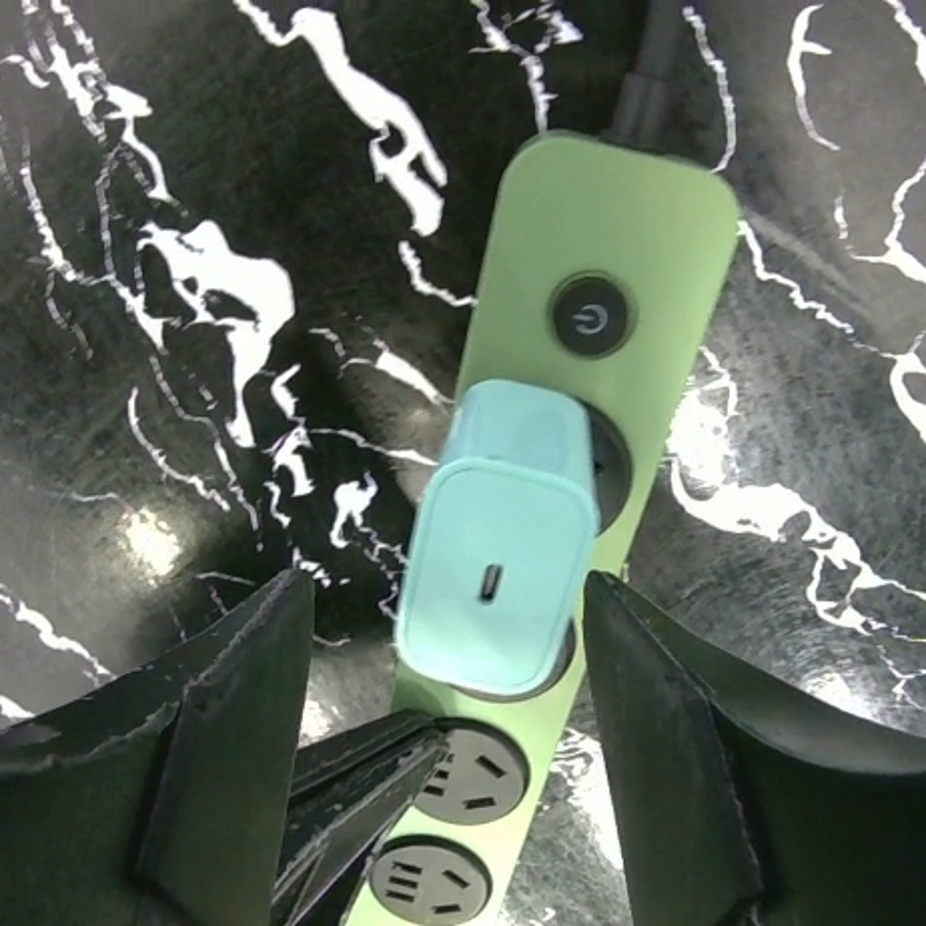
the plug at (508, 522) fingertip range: 3.3 centimeters
